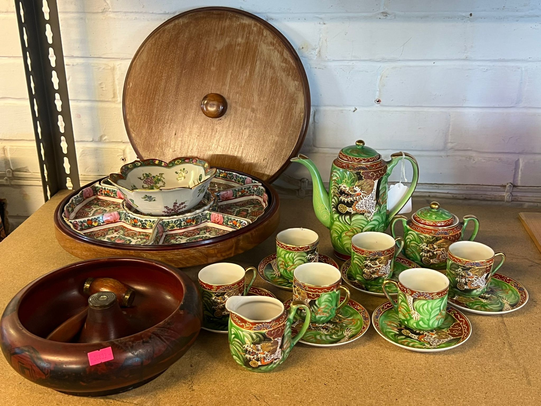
1. Let's figure out how wide the round wooden lid at (218,93) is. Measure in feet. Just the number.
1.2
2. what length is the scalloped porcelain bowl at (164,184)
Measure in feet. Just the number.
0.6
3. How long is the famille rose divided serving dish at (170,232) in reality in feet? Just the number.
1.2
4. Tell me the distance from the viewpoint to the round wooden lid at (218,93). Measure in feet. Just the number.
4.8
5. distance the round wooden lid at (218,93) and the scalloped porcelain bowl at (164,184)
Measure in feet. Just the number.
0.7
